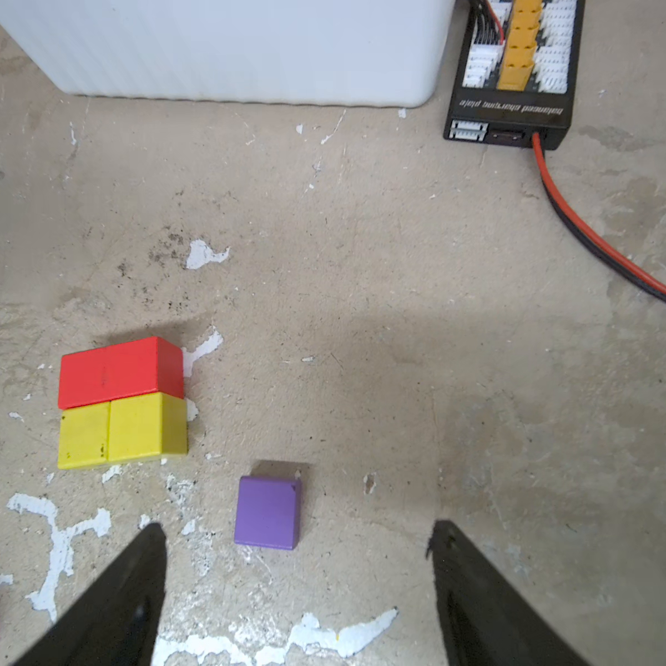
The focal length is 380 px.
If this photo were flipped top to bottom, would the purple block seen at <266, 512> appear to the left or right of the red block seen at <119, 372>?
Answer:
Right
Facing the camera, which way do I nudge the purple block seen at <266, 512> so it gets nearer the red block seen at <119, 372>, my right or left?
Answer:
Right
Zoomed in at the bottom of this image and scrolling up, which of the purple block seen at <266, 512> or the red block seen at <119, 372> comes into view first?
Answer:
The purple block
